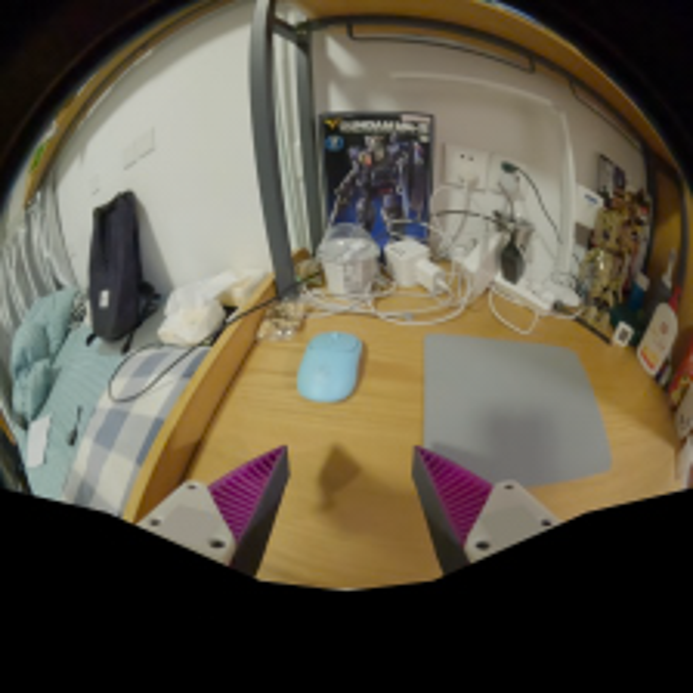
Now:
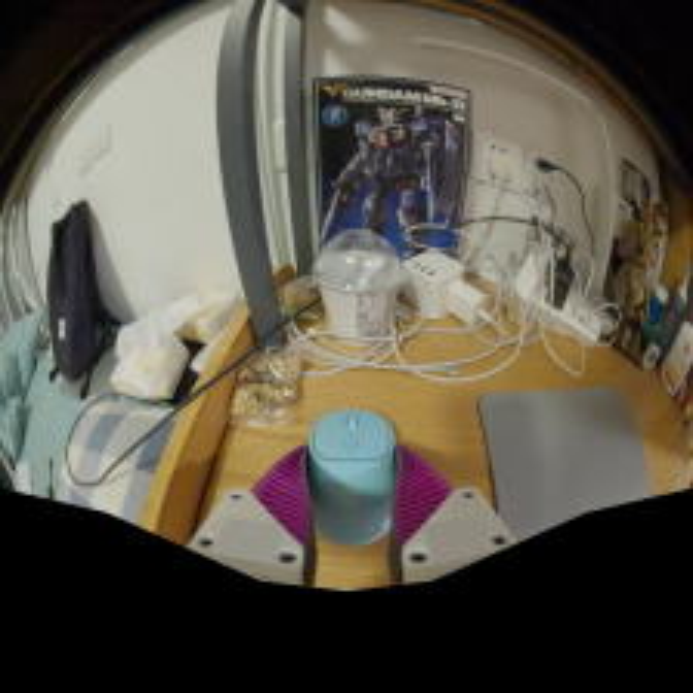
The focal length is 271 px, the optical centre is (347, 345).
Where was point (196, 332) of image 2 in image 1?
[232, 299]
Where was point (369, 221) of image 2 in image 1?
[361, 217]
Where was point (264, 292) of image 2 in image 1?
[285, 263]
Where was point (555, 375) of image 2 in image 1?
[498, 330]
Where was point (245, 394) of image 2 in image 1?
[268, 324]
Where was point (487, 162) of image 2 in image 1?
[456, 169]
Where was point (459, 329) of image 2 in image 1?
[423, 294]
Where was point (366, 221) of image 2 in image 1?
[359, 217]
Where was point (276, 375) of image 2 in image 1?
[289, 313]
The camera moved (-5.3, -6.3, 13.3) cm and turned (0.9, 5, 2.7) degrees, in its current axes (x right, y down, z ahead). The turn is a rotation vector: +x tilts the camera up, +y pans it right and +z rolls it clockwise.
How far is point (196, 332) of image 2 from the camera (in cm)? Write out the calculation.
Match in image 1: (232, 299)
Lens distortion: too large to triangulate
Depth ≈ 42.9 cm
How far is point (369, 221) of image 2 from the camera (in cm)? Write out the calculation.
Match in image 1: (361, 217)
Lens distortion: too large to triangulate
Depth ≈ 32.3 cm
